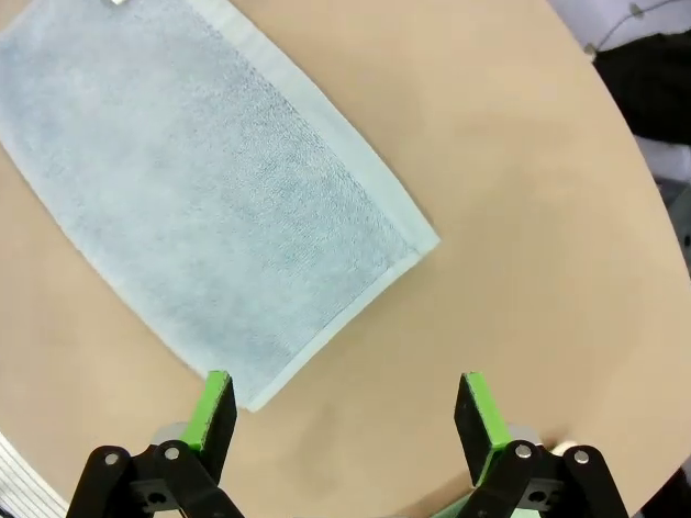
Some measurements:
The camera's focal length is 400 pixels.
Determine the distance from point <492, 288> to point <627, 334>. (in cm) Roughly is fine. Number only.
15
I want to know how far point <29, 156> is from point <237, 317>. (in cm) Roughly is fine. Number only.
20
depth check: point <627, 334> vs point <76, 307>, which is farther
point <627, 334>
At what distance from the camera does point <492, 288> appear (cm)? Roughly is fine. Number only.
26
